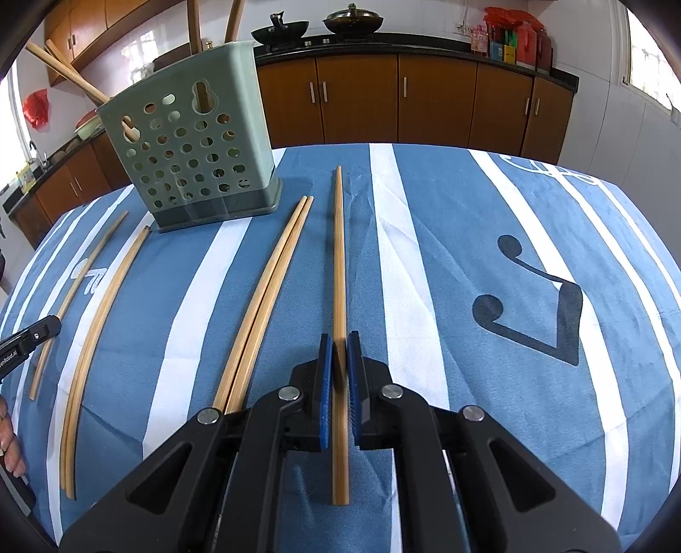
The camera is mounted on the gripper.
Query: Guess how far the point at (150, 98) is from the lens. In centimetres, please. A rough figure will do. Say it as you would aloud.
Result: Twelve centimetres.
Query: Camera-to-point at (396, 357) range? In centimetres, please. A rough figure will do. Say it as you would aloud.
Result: Thirteen centimetres.
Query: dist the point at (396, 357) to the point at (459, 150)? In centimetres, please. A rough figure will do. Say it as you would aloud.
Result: Twenty-nine centimetres.
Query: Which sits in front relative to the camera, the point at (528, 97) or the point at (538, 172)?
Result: The point at (538, 172).
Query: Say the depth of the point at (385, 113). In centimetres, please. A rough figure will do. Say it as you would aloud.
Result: One hundred twelve centimetres.
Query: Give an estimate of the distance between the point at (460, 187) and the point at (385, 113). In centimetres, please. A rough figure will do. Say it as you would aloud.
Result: One hundred fifteen centimetres.
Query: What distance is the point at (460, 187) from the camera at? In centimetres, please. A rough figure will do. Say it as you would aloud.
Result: Twenty-three centimetres.
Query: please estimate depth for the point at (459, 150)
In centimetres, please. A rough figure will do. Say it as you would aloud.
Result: Twenty-nine centimetres.
